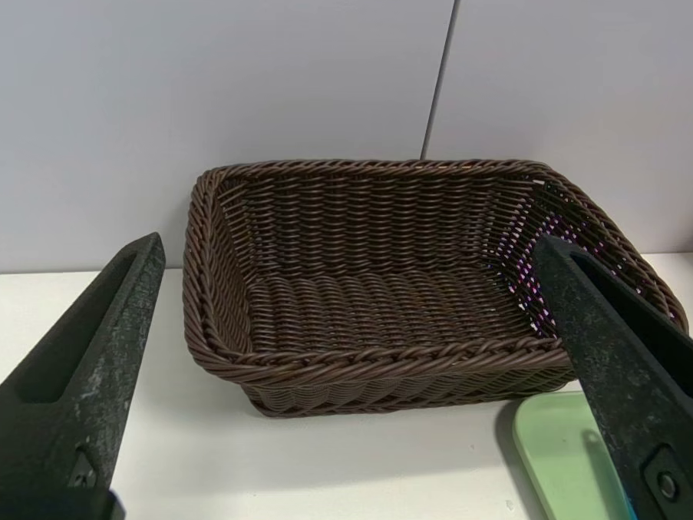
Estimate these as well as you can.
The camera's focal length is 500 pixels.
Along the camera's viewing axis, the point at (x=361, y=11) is 0.34 metres out.
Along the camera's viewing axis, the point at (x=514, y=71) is 0.38 metres out.
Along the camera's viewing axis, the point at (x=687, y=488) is 0.08 metres out.
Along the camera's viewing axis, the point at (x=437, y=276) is 0.45 metres out.
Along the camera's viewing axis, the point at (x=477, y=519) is 0.30 metres out.
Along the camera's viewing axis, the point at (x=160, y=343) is 0.38 metres out.
